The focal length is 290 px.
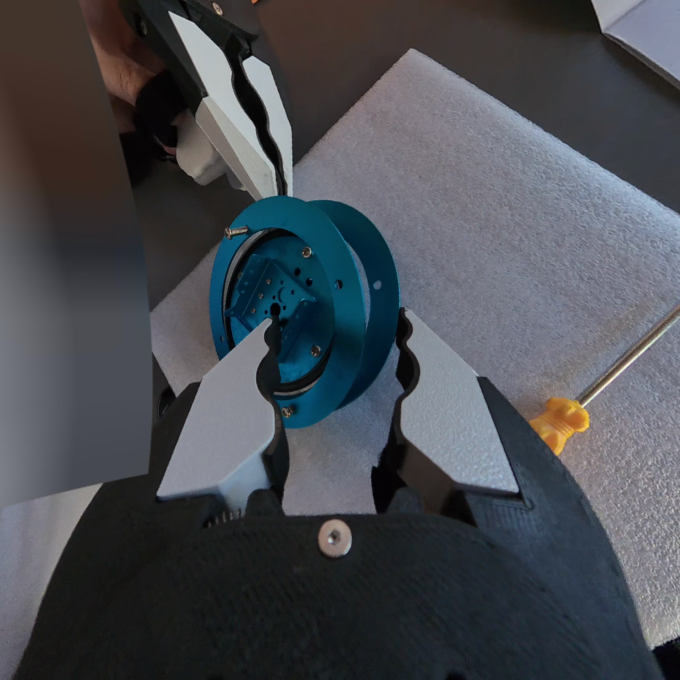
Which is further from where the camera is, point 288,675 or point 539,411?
point 539,411

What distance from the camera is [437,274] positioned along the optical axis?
16.5 cm

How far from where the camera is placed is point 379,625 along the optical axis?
41mm

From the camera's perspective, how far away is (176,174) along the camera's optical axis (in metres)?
0.247

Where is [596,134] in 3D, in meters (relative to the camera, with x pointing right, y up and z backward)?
(0.137, 0.110, -0.153)

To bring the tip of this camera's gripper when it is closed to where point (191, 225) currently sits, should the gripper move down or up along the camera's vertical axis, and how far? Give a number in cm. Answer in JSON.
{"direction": "up", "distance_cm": 8.0}

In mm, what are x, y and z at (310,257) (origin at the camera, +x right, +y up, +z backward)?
(-15, 42, -144)

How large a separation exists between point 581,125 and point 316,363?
0.634 feet

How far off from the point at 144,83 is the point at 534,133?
0.221 m

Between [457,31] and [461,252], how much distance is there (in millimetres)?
154

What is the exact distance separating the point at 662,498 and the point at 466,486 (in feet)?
0.437

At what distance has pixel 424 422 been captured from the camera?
0.077 metres

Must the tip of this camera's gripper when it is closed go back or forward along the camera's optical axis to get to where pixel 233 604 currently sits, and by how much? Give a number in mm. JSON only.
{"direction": "back", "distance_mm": 110}

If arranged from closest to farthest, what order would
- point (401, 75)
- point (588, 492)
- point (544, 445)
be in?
point (544, 445)
point (588, 492)
point (401, 75)

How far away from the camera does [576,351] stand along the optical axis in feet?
0.458

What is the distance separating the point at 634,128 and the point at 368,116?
0.487 feet

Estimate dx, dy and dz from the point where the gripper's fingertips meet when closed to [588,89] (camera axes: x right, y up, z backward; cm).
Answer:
(13.9, 12.5, -0.4)

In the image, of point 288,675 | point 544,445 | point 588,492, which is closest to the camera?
point 288,675

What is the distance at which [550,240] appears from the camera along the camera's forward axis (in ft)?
0.492

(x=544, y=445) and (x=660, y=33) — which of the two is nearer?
(x=544, y=445)

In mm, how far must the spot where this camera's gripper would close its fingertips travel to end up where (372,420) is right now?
63

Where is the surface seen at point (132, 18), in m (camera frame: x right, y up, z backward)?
(-0.097, 0.151, -0.134)

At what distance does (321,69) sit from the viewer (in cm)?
21.6

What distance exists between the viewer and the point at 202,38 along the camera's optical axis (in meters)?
0.148

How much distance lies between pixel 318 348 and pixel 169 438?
0.081 metres

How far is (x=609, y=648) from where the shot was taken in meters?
0.042
